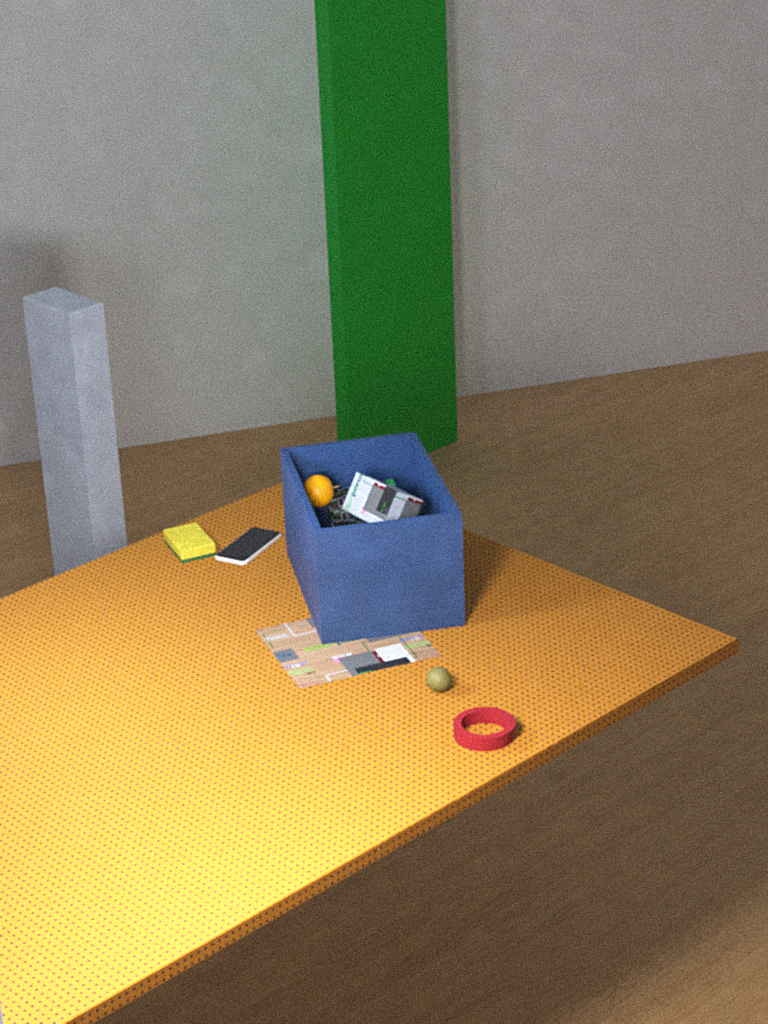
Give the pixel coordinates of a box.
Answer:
(380, 500)

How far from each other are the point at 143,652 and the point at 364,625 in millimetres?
393

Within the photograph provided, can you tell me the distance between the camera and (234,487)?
629.2 cm

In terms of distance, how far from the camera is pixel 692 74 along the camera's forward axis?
6637 mm

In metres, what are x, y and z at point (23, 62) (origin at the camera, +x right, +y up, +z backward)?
(-0.994, 1.239, -6.043)

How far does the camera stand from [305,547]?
392.7 centimetres

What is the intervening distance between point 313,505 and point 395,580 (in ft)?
0.912

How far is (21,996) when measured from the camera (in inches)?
117.90

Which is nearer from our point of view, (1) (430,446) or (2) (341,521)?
(2) (341,521)

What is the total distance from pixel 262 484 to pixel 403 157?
1019 millimetres

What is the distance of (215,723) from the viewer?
363.8 cm

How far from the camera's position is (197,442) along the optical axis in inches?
259.86

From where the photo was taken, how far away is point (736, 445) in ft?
21.064

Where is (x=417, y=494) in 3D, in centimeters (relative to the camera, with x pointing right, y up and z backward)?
(6.3, 3.3, -414.5)

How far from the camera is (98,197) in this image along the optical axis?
625.7cm

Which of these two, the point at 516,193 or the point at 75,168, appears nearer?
the point at 75,168

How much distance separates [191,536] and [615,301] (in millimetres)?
2945

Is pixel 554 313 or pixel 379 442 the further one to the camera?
pixel 554 313
